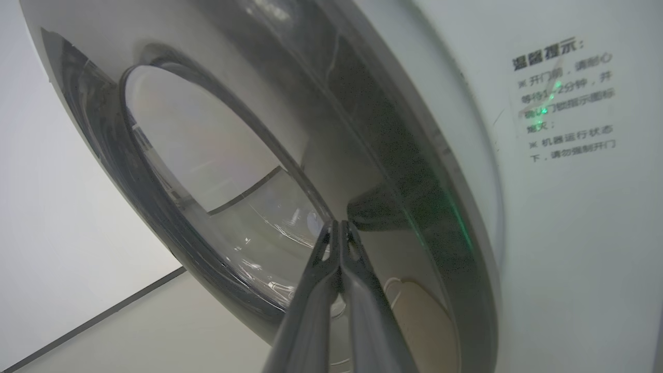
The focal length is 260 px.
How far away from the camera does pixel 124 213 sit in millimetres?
1265

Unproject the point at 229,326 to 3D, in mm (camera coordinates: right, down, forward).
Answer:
(-336, 460, 819)

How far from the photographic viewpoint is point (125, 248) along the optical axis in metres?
1.281

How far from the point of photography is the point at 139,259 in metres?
1.317

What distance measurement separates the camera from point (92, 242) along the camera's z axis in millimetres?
1212

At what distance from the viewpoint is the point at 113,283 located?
127.8cm

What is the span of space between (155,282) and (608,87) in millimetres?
1751

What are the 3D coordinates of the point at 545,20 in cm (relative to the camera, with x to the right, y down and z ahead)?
(6.3, -4.9, 7.1)

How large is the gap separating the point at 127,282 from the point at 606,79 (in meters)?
1.791

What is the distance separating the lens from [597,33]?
6.7 centimetres

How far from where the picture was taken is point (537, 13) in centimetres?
7.1

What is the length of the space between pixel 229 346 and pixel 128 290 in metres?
0.975

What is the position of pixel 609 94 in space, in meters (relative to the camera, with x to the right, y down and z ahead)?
(0.082, -0.027, 0.070)

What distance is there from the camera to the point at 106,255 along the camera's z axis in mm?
1260

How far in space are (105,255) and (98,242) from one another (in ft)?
0.255

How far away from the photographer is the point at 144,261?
4.360ft
